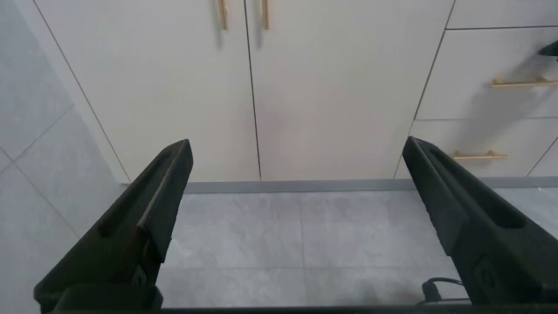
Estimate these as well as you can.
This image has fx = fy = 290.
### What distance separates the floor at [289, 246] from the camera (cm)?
Somewhere near 81.6cm.

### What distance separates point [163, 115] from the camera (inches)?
About 26.9in.

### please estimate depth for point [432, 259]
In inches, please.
Around 30.8in.

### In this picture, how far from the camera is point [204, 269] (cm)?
Approximately 76.6cm.

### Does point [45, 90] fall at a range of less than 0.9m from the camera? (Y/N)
Y.

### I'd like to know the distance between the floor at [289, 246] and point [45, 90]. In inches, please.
About 26.7in.

